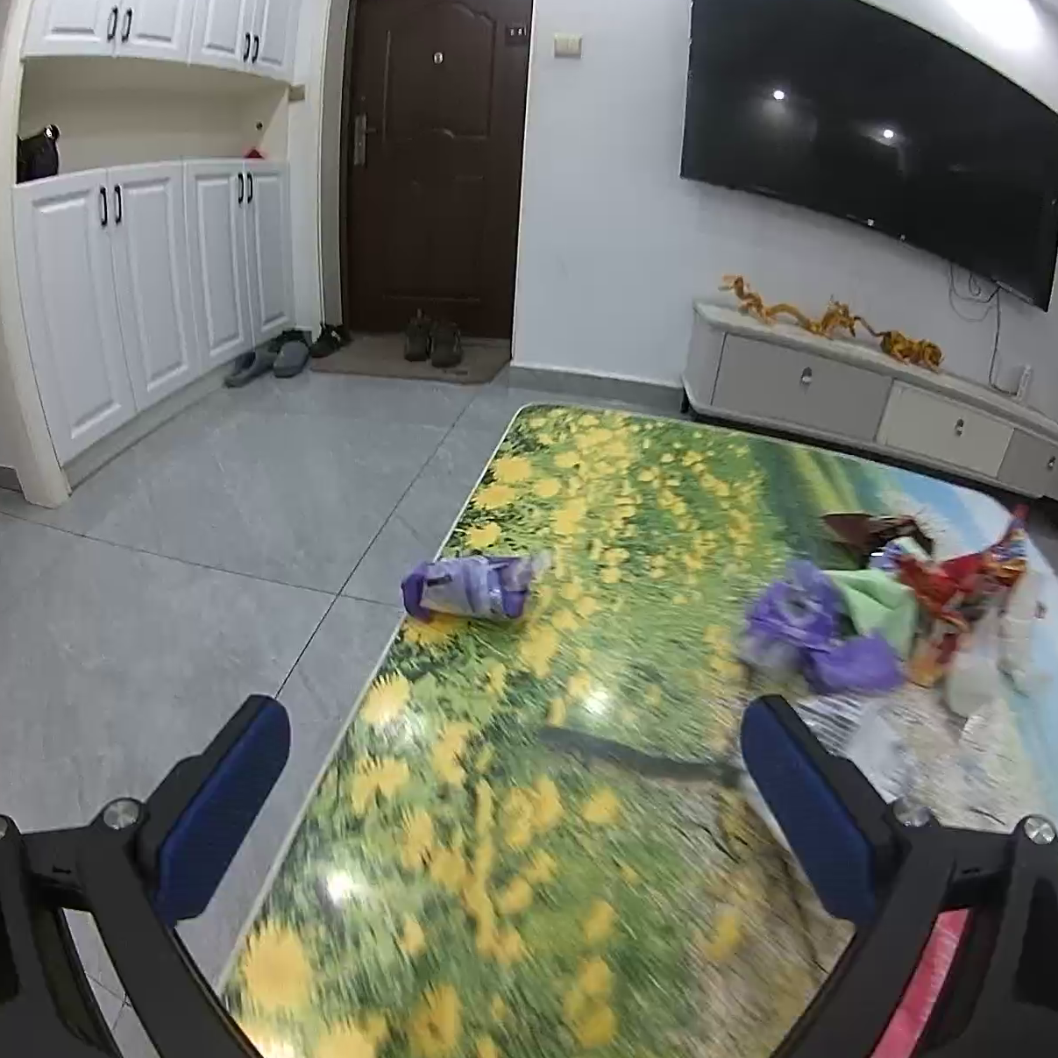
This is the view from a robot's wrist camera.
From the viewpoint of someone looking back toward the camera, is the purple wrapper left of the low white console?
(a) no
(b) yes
(a)
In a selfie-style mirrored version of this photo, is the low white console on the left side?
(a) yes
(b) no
(a)
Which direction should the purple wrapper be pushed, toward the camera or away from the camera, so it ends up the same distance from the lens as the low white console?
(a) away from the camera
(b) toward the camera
(a)
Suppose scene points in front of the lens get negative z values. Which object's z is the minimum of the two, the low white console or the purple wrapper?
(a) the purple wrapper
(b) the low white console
(b)
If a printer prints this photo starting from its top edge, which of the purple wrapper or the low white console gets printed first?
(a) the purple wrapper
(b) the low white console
(b)
